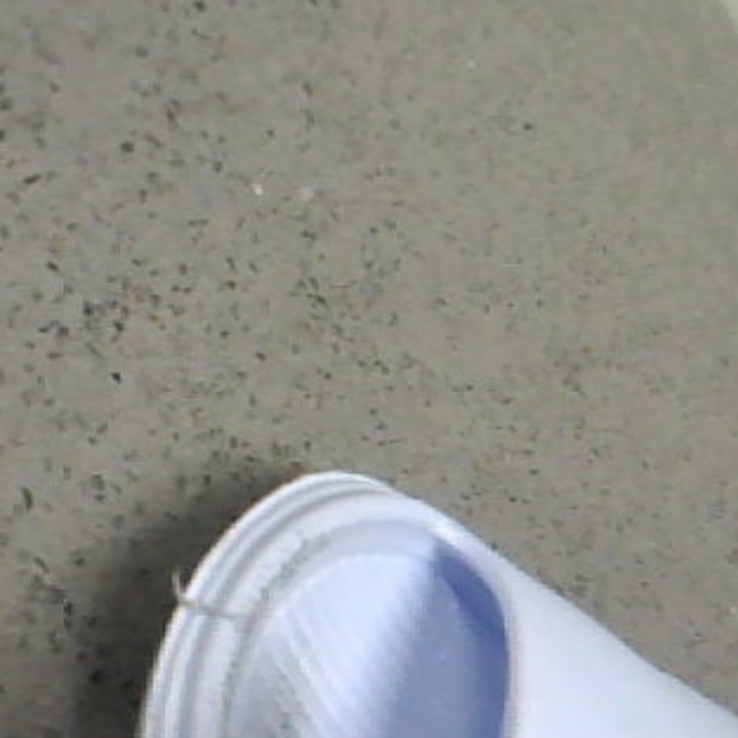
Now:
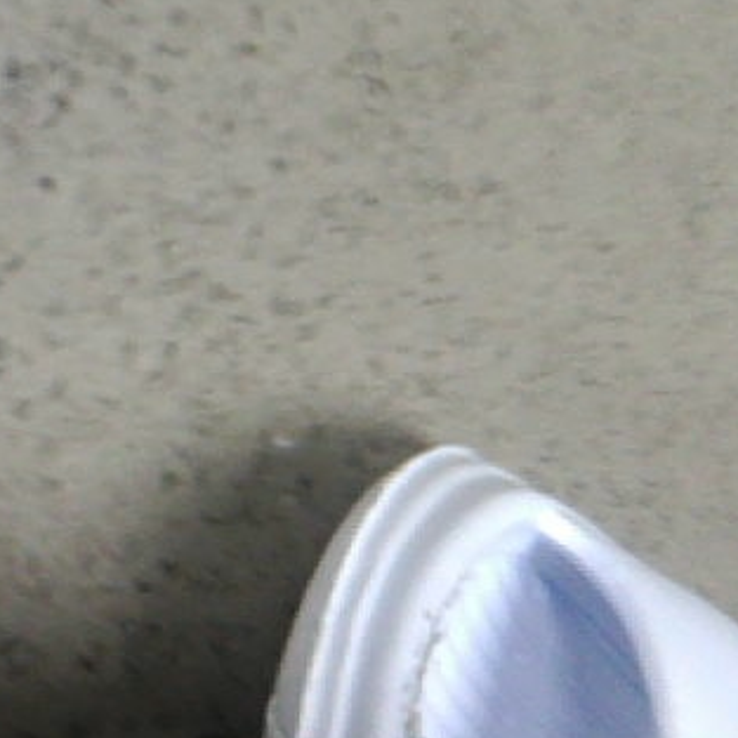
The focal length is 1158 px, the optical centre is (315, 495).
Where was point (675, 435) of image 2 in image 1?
[593, 539]
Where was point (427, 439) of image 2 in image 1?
hidden
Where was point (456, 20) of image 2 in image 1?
[368, 255]
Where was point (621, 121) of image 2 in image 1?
[501, 312]
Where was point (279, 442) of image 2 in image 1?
hidden
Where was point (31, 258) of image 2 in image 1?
[112, 429]
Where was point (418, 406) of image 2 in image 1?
hidden
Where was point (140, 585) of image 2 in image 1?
hidden
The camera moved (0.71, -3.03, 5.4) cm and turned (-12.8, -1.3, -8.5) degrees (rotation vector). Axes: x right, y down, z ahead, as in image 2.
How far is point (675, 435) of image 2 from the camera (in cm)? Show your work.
Same point in image 1: (593, 539)
Lens distortion: small
Without the rotation = (593, 539) rotated by (12.8, 1.3, 8.5) degrees = (634, 322)
Disparity in y = 322 − 435 = -113 px
Pixels from centre = 322 − 495 = -173 px
Depth = (focal length × move down − pixels from centre × move ahead) ÷ disparity = (1158 × (-3.03) − (-173) × 5.4) ÷ (-113) = (-3508.74 − (-934.2)) ÷ (-113) = -2574.54 ÷ (-113) = 22.8 cm
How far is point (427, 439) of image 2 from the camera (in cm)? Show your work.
Same point in image 1: hidden, so can't triangulate
Depth by eye ≈ 17.4 cm
